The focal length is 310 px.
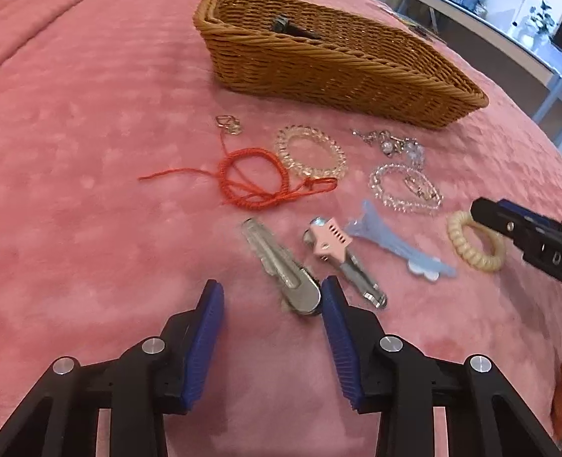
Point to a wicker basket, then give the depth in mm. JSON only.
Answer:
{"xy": [336, 75], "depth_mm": 214}

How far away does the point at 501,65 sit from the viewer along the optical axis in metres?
1.355

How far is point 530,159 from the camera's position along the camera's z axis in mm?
357

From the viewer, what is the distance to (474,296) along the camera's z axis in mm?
160

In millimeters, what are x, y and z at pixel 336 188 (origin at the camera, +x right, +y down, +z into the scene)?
(34, -25, 187)

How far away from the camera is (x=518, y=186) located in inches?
10.89

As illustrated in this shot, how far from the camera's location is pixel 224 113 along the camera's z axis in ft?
0.684

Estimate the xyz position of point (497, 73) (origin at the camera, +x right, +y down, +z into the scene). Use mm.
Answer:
(1390, -952, 1402)

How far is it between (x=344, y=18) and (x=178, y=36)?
20.5 centimetres

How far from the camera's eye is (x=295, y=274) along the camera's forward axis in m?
0.138

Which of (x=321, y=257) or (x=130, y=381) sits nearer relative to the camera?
(x=130, y=381)

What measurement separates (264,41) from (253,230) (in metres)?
0.127

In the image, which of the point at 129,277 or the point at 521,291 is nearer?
the point at 129,277

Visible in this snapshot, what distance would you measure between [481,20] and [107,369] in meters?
1.868

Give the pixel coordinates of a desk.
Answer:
(498, 25)

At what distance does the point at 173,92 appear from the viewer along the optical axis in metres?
0.212

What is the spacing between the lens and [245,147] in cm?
19.0

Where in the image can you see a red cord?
(253, 179)

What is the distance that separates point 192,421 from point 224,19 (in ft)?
1.209

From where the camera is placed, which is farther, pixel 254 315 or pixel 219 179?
pixel 219 179

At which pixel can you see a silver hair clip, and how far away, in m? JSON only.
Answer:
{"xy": [280, 265], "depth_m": 0.140}
